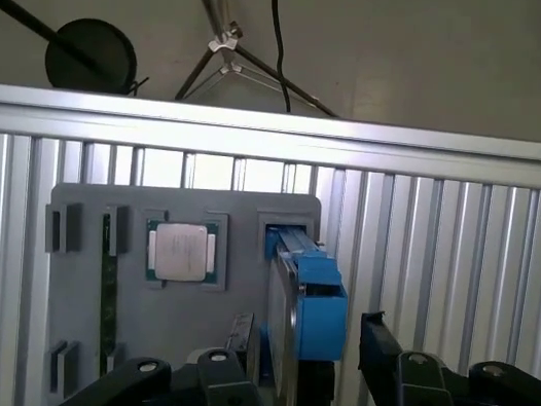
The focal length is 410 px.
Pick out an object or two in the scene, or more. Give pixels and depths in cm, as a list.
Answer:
- disk [316, 294]: 16.6 cm
- tripod [221, 47]: 74.6 cm
- square silver processor chip [181, 252]: 29.9 cm

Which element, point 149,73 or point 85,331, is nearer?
point 85,331

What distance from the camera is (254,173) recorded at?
0.319 meters

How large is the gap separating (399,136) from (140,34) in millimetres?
971

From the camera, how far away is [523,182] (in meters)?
0.327

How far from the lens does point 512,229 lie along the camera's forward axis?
328mm

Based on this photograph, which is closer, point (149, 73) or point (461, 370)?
point (461, 370)

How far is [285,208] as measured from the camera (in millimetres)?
308

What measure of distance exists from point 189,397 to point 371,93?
110.6cm

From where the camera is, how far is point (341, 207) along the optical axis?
12.70 inches

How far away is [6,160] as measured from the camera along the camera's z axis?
31.3cm

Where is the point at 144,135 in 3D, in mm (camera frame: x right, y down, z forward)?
(-96, -52, 312)

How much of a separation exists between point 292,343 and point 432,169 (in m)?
0.216

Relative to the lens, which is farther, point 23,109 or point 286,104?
point 286,104

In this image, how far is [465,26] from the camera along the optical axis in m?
1.117

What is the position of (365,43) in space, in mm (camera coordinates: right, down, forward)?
(260, -435, 1107)

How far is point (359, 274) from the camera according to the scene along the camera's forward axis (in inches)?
12.74

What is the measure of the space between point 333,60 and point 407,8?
254mm
